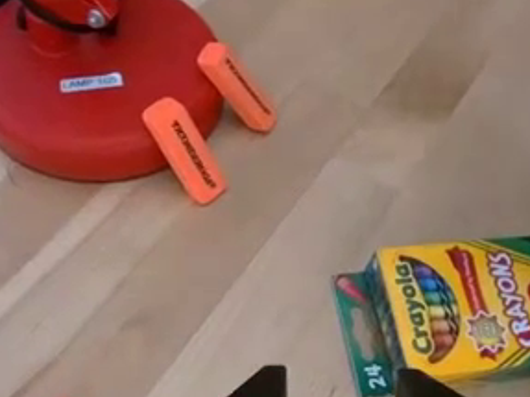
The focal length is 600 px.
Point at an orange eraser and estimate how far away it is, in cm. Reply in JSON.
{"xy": [185, 146], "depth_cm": 32.6}
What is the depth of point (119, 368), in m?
0.291
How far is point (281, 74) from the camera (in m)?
0.397
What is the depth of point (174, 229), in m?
0.331
